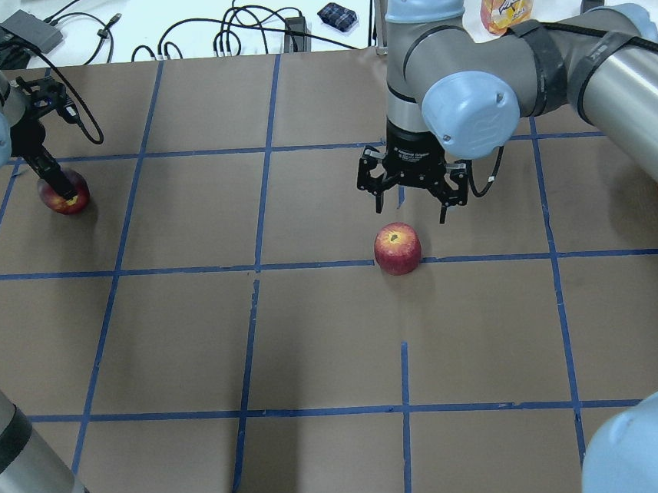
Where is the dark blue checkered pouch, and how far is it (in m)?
(339, 18), 1.211 m
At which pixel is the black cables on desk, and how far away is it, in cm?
(246, 30), 123.0 cm
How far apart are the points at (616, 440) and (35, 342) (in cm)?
91.8
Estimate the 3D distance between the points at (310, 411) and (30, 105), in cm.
60.3
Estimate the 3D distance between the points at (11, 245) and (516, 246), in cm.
87.4
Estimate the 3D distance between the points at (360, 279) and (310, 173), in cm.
23.2
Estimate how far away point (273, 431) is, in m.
0.780
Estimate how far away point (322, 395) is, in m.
0.801
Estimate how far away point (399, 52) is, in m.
0.526
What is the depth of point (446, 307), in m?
0.844
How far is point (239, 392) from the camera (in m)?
0.809
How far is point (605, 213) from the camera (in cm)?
90.3
